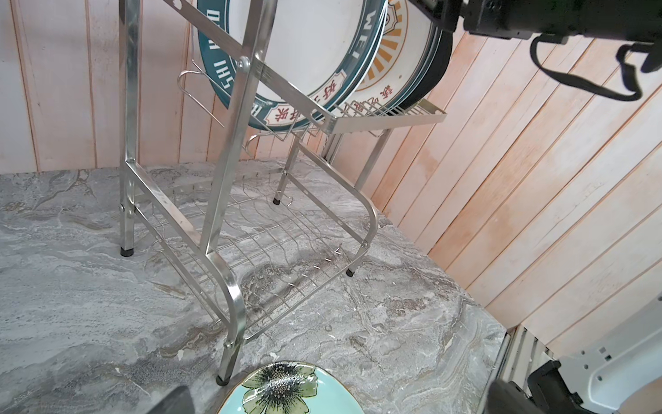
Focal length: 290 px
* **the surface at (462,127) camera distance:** 74.9 cm
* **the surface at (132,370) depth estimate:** 32.5 cm
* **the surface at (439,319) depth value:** 58.8 cm
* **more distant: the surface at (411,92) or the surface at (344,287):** the surface at (344,287)
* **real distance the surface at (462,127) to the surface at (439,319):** 44.7 cm
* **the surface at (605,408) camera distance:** 34.5 cm
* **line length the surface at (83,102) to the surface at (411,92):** 50.6 cm
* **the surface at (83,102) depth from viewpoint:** 49.1 cm
